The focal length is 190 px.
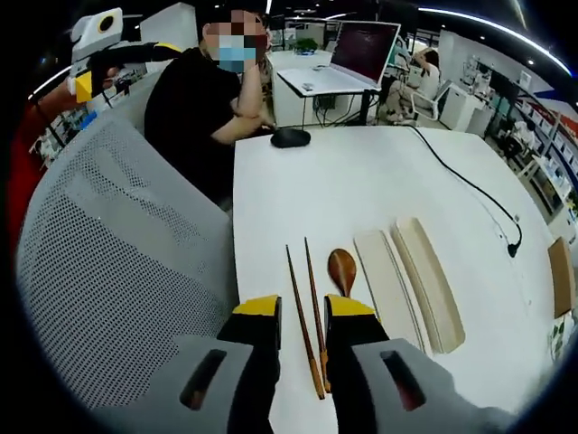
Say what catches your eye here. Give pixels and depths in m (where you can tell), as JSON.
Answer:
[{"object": "white table", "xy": [361, 190], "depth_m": 0.359}, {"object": "wooden spoon", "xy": [341, 269], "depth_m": 0.252}, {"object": "grey mesh chair", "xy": [118, 262]}, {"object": "computer mouse", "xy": [291, 137], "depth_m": 0.445}]

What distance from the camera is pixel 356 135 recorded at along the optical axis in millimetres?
498

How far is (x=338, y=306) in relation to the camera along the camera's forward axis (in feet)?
0.30

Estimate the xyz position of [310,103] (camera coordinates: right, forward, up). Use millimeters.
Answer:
(133, 1967, 1257)

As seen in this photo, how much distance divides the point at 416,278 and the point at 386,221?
114 mm

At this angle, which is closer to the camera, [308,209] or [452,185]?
[308,209]

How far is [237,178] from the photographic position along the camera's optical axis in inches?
15.31

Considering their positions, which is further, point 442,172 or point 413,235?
point 442,172

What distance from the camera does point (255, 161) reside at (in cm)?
42.4

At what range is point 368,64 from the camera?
46.0 centimetres

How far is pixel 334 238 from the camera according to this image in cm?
29.5

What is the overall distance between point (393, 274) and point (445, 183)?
31.3cm

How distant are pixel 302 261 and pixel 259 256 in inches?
2.53

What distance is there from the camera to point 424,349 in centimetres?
17.1

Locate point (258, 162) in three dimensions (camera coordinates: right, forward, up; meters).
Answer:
(-0.092, 0.422, 0.114)

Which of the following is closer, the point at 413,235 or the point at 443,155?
the point at 413,235

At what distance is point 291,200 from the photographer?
1.138 ft

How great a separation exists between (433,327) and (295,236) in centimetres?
26.0
